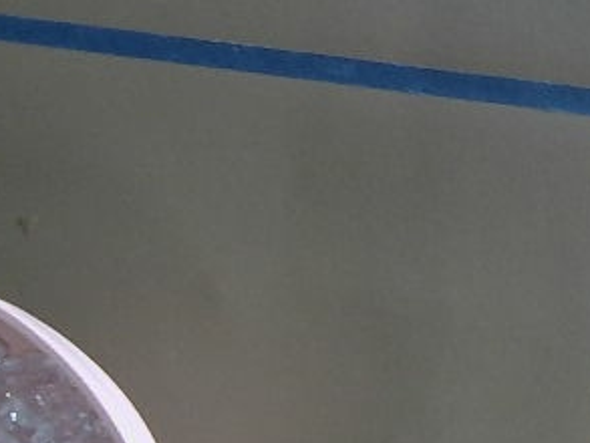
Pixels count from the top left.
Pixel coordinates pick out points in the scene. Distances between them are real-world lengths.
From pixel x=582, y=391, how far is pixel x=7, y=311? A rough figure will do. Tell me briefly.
Pixel x=582, y=391 and pixel x=7, y=311 are 8in apart.

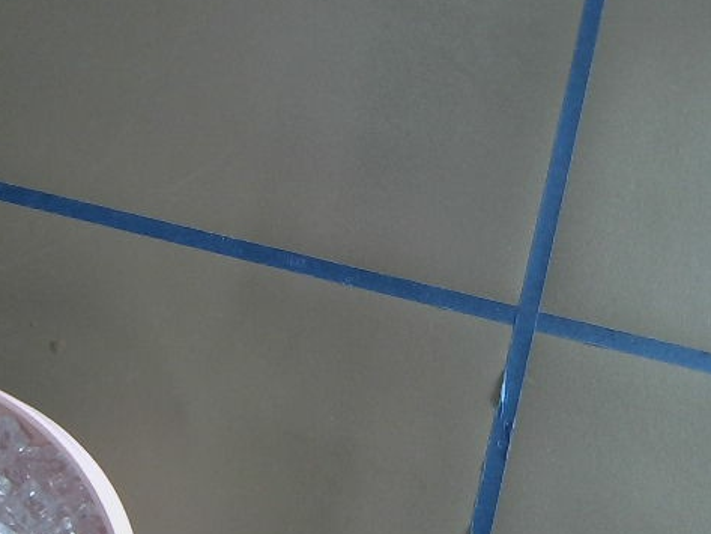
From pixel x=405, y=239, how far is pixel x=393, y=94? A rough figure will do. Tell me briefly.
Pixel x=405, y=239 and pixel x=393, y=94 are 3in apart.

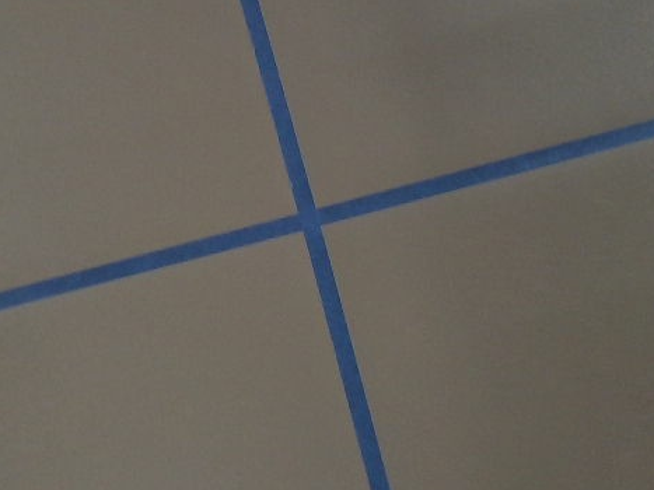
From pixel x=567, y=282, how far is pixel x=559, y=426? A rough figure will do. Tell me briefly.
Pixel x=567, y=282 and pixel x=559, y=426 are 3in apart.

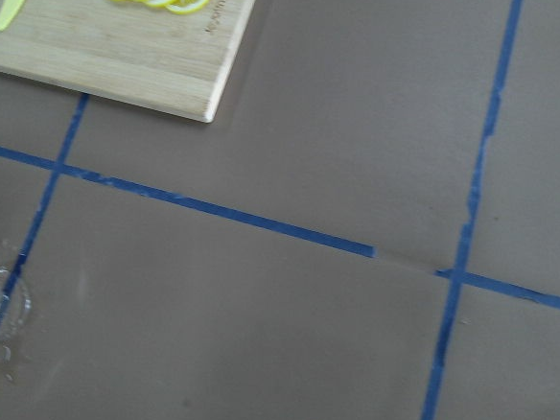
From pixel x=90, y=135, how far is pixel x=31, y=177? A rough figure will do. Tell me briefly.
Pixel x=90, y=135 and pixel x=31, y=177 are 3in apart.

